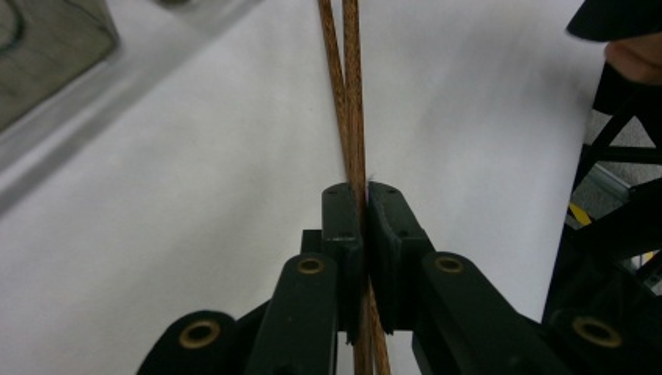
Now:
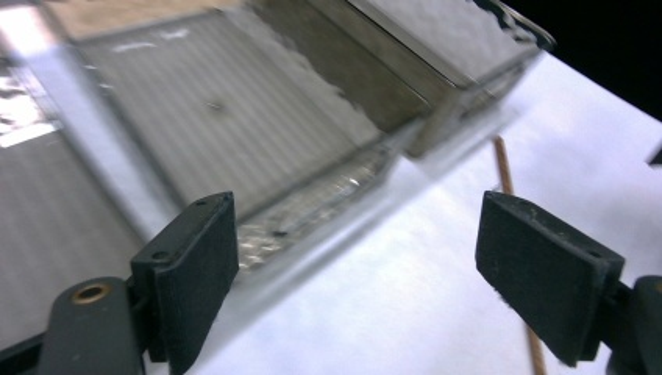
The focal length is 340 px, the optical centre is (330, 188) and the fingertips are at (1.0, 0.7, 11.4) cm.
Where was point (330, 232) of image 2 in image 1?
[12, 150]
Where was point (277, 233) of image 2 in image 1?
out of view
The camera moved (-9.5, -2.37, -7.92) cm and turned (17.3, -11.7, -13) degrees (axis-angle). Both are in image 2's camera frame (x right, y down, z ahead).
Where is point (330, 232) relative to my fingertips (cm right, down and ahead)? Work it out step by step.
In image 1: (12, 150)
Lens distortion: small
Without the rotation = (12, 150) rotated by (-17.3, 11.7, 13) degrees = (129, 198)
Parallax in x = 129 - 330 = -201 px
Pixels from centre = 129 - 330 = -201 px
Depth = (focal length * move right - pixels from centre * move ahead) / parallax = (340 * (-9.5) - (-201) * (-7.92)) / (-201) = (-3230 - 1591.92) / (-201) = -4821.92 / (-201) = 24.0 cm
Right of the camera = (x - centre x) * depth / focal length = (330 - 330) * 24.0 / 340 = 0.0 cm
Down from the camera = (y - centre y) * depth / focal length = (232 - 188) * 24.0 / 340 = 3.1 cm
From the fingertips = (right, down, depth) - fingertips = (0.0, 3.1, 24.0) - (1.0, 0.7, 11.4) = (-1.0, 2.4, 12.6) cm
Between the fingers? no
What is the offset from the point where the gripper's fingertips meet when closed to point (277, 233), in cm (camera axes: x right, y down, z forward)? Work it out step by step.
In image 1: out of view, so can't triangulate
Depth ~ 18.2 cm
Right of the camera = (x - centre x) * depth / focal length = (277 - 330) * 18.2 / 340 = -2.8 cm
Down from the camera = (y - centre y) * depth / focal length = (233 - 188) * 18.2 / 340 = 2.4 cm
From the fingertips = (right, down, depth) - fingertips = (-2.8, 2.4, 18.2) - (1.0, 0.7, 11.4) = (-3.8, 1.7, 6.8) cm
Between the fingers? no
